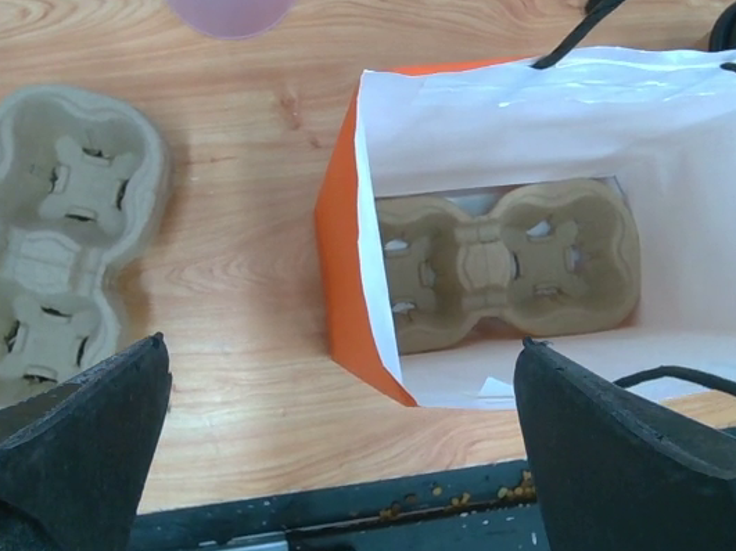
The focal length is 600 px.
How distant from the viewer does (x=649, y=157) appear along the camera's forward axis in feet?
1.228

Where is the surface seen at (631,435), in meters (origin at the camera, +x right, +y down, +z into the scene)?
(0.039, 0.024, 0.091)

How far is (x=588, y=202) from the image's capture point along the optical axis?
16.87 inches

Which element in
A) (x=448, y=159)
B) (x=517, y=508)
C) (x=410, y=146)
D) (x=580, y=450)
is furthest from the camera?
(x=517, y=508)

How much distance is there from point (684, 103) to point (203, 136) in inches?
12.32

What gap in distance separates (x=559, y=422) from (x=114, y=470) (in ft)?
0.283

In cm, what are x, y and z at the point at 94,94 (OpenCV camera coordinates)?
(-16.5, -10.9, 35.5)

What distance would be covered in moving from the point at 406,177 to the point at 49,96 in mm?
222

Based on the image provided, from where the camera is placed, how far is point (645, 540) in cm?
8.7

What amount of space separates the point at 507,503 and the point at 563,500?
39.1cm

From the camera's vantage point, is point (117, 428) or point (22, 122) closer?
point (117, 428)

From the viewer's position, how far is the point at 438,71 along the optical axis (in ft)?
0.646

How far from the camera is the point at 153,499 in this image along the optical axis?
42.4 cm

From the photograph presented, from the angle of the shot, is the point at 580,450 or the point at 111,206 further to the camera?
the point at 111,206

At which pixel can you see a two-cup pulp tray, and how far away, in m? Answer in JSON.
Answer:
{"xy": [505, 259], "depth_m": 0.417}

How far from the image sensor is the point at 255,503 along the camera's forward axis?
441 mm

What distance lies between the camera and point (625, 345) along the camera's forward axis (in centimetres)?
34.3

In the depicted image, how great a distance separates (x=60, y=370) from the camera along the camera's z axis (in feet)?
1.264
